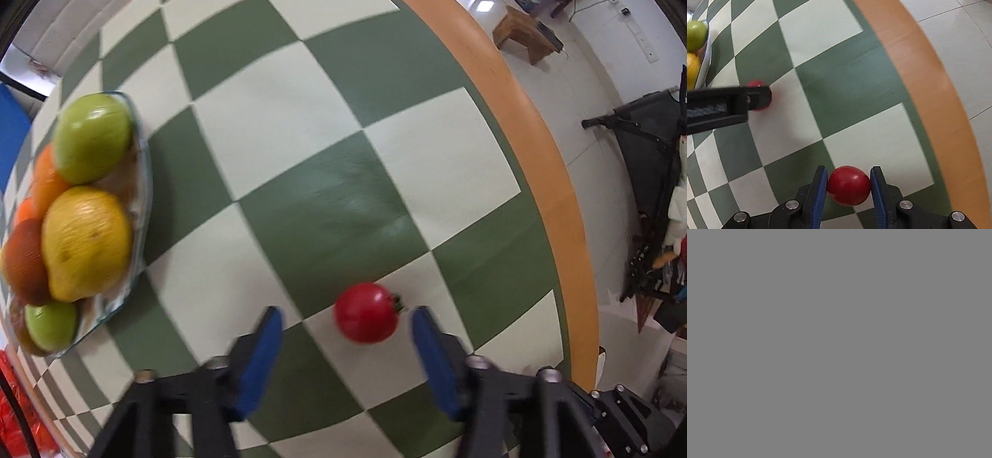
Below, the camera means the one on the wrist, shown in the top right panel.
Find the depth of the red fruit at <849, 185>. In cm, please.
~11.1 cm
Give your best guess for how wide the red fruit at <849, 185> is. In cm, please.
~3.0 cm
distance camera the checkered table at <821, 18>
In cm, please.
~15.6 cm
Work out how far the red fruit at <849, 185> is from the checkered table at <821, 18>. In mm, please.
~159 mm
